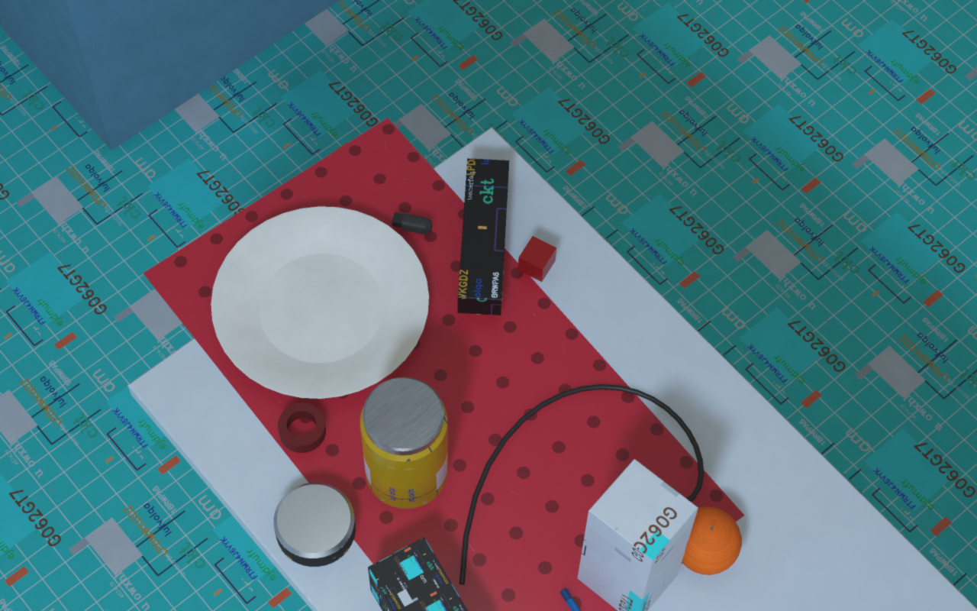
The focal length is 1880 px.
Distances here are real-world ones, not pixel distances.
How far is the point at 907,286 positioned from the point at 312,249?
1.34 m

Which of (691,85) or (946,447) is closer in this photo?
(946,447)

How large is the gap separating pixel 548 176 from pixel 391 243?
1.12 m

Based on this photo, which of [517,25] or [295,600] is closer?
[295,600]

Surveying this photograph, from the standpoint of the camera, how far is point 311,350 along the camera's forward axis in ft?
6.87

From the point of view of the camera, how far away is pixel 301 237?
2152 millimetres

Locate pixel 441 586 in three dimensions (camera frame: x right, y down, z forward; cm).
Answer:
(-4.7, 28.3, 189.5)

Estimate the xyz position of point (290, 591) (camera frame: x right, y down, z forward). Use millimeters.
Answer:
(-303, 438, 2876)

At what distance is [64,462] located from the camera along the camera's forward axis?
297.0 centimetres

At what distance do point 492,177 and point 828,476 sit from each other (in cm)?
50.9

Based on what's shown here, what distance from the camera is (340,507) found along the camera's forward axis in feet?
6.47

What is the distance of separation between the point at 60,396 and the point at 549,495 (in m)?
1.26

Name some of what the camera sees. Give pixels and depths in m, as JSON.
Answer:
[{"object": "plug", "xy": [412, 223], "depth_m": 2.155}, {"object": "jar", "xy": [404, 442], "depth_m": 1.879}]

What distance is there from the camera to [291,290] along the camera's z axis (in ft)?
6.98

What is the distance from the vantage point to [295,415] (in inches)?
80.65

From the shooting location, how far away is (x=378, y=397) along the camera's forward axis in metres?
1.90

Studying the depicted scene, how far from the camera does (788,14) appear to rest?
11.150 feet

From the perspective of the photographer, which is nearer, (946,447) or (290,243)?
(290,243)
